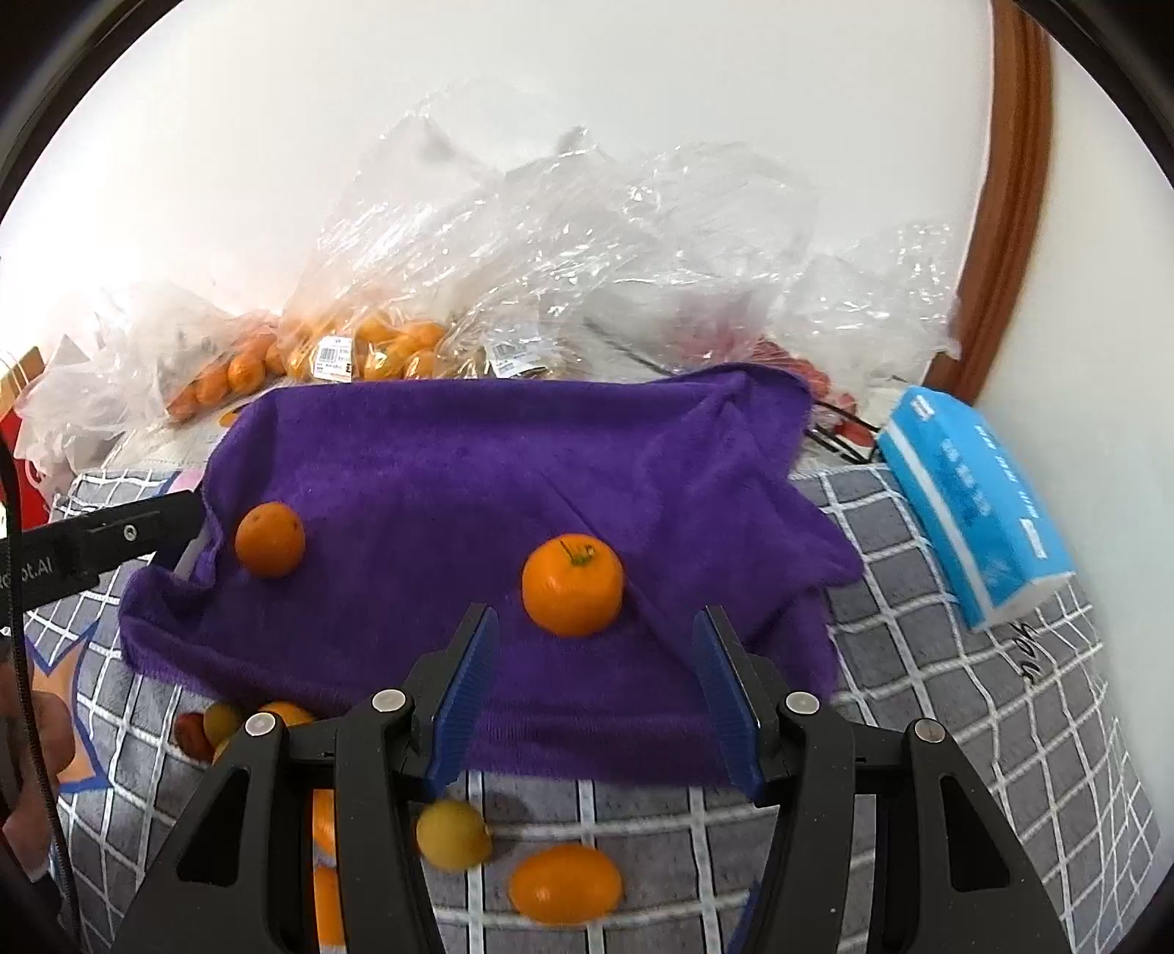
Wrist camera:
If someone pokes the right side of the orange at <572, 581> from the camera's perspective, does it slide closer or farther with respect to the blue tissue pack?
farther
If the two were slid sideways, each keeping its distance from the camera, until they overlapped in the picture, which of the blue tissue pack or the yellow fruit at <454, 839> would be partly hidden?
the blue tissue pack
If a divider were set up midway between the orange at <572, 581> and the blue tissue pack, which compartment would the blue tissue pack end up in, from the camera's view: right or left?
right
